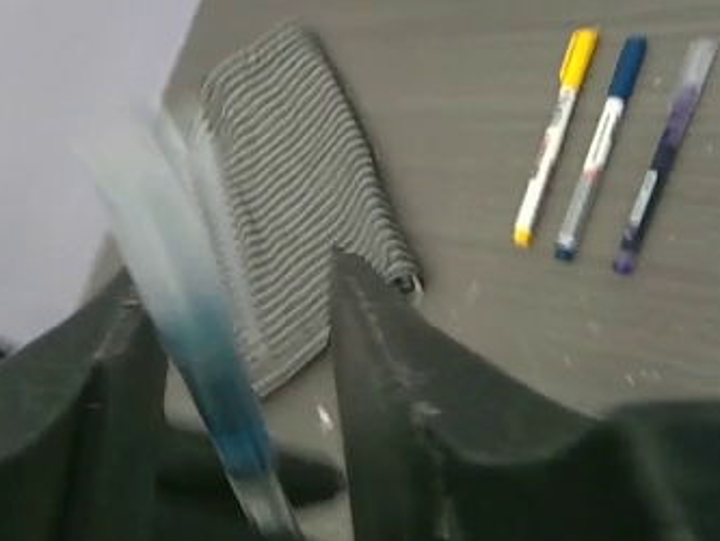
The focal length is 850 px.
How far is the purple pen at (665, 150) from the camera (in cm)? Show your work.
Real span ≈ 14.3 cm
Edge pixels: (621, 273), (707, 37)
Span in the image = √((707 − 621)² + (273 − 37)²) = 251 px
Depth = focal length × real span ÷ span in the image = 850 × 14.3 ÷ 251 = 48.4 cm
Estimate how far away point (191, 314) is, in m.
0.117
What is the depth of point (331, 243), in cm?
59.0
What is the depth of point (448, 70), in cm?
59.8
